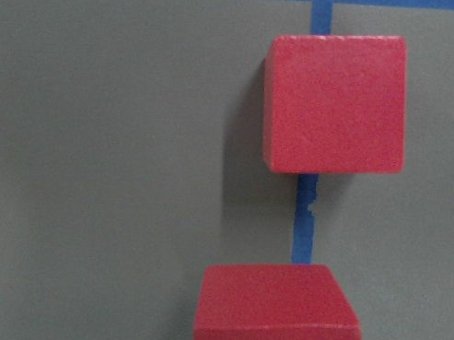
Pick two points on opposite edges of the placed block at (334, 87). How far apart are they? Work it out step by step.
Real size ~ 5.1 cm
Edge pixels: (333, 172), (335, 35)
Size in the image = sqrt((335 - 333)**2 + (172 - 35)**2) = 137 px
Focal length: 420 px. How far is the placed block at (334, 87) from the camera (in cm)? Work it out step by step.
Depth = focal length * real size / size in the image = 420 * 5.1 / 137 = 15.6 cm
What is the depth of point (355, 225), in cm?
20.8
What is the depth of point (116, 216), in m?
0.211
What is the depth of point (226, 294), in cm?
14.9
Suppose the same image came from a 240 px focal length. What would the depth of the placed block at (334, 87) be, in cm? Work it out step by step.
Depth = focal length * real size / size in the image = 240 * 5.1 / 137 = 8.9 cm
